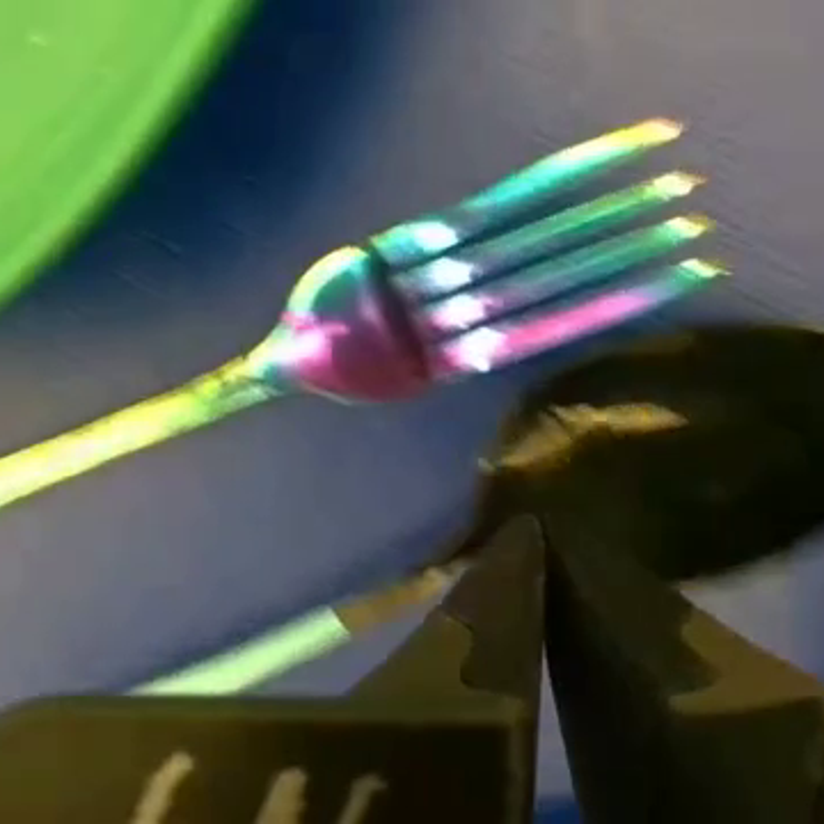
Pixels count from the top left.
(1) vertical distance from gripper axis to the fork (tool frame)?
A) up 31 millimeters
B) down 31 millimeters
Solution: A) up 31 millimeters
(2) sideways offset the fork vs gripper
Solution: Left 15 millimeters
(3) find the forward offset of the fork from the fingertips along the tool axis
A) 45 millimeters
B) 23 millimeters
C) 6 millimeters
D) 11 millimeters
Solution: B) 23 millimeters
